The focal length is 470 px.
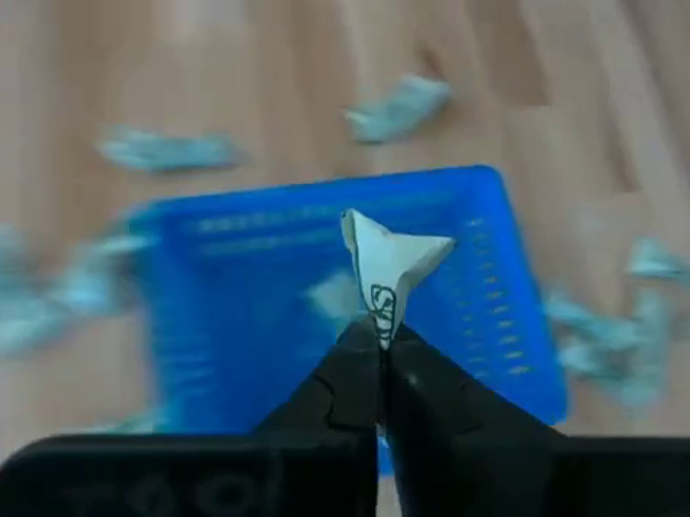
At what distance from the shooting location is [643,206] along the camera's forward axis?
0.294m

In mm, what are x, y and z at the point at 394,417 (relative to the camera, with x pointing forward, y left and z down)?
(86, -9, 30)

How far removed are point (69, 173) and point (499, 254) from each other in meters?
0.196

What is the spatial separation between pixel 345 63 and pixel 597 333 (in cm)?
20.7

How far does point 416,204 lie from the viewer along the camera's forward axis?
0.214 m

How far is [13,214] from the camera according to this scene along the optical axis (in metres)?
0.197

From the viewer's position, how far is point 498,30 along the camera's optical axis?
0.297m

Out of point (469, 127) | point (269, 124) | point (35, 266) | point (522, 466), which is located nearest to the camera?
point (522, 466)

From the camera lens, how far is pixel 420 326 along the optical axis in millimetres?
229

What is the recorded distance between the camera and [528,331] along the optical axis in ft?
0.641

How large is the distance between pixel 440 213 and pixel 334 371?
0.530 feet

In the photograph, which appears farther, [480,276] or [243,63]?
[243,63]

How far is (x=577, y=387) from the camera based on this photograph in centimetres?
25.0

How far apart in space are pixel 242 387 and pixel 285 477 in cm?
18.1

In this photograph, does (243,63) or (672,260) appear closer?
(243,63)

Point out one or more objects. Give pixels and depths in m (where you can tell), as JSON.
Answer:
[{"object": "blue tray", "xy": [209, 331], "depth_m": 0.209}, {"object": "folded packet", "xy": [388, 264]}]

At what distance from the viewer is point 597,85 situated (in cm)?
30.8

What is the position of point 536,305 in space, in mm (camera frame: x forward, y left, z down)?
(194, -80, 20)
